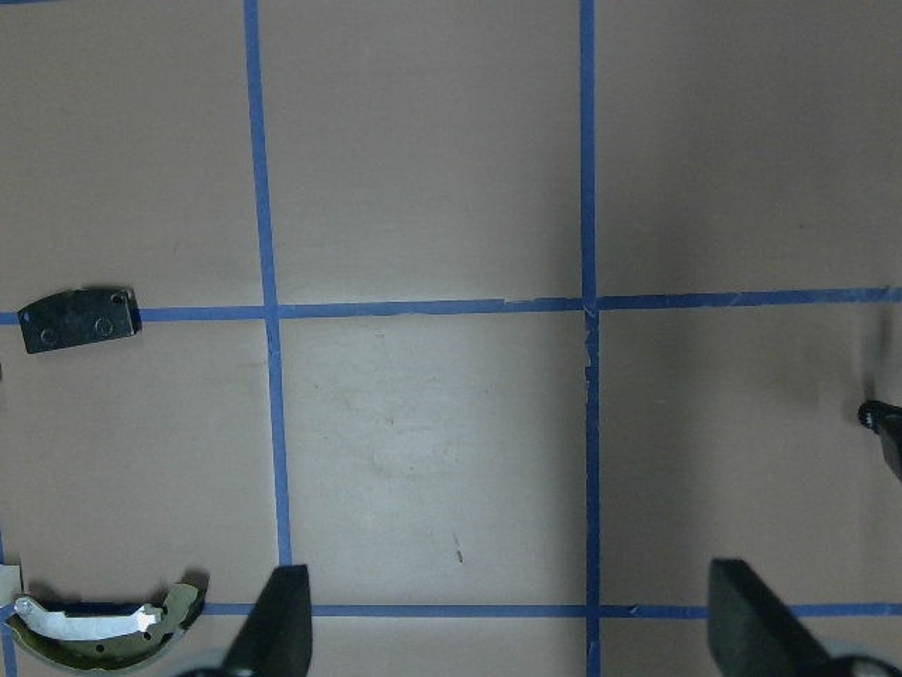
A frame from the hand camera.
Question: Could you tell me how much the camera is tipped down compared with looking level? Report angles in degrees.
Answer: 83

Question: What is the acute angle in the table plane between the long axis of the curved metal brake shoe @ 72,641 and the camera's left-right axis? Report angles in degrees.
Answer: 6

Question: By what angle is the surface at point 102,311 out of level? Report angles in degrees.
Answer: 3

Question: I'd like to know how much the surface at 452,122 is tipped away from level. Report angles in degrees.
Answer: 0

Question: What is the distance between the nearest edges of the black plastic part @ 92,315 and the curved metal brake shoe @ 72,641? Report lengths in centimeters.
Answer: 19.1

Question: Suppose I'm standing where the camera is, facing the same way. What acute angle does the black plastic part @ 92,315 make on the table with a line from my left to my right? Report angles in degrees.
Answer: 10

